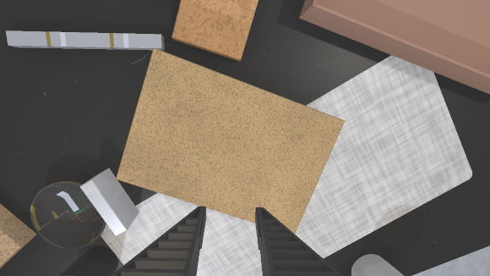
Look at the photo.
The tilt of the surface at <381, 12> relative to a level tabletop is 0 deg.
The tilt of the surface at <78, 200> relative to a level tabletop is 0 deg.
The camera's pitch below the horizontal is 79 deg.
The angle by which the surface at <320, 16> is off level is 90 deg.
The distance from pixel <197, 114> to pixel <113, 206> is 0.170 meters.
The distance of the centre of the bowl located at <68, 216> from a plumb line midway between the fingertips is 0.224 meters.
